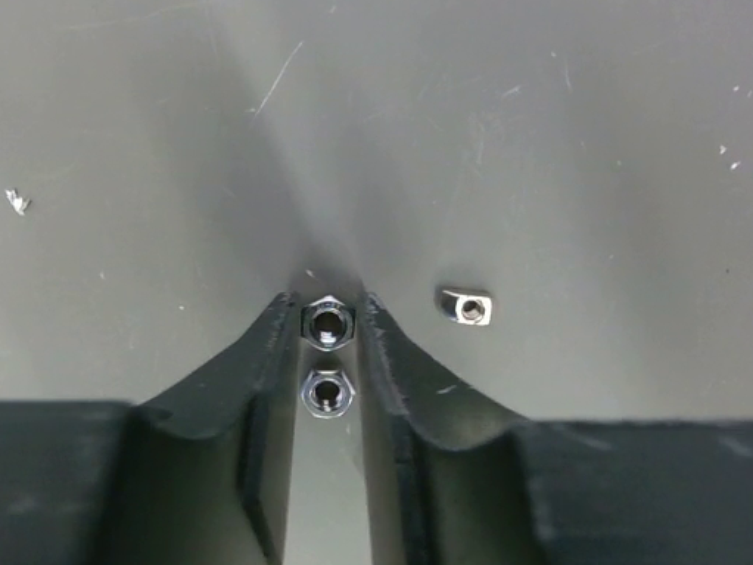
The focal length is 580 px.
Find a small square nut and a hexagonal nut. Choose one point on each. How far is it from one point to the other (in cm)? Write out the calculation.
Small square nut: at (467, 309), depth: about 15.1 cm
Hexagonal nut: at (326, 319), depth: about 15.1 cm
Gap across the image: about 3.7 cm
Depth gap = 15.1 - 15.1 = 0.0 cm
Distance = sqrt(gap across the image^2 + depth gap^2) = sqrt(3.7^2 + 0.0^2) = 3.7 cm
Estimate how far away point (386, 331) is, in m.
0.113
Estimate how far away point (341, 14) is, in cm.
13.7
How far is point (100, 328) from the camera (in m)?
0.153
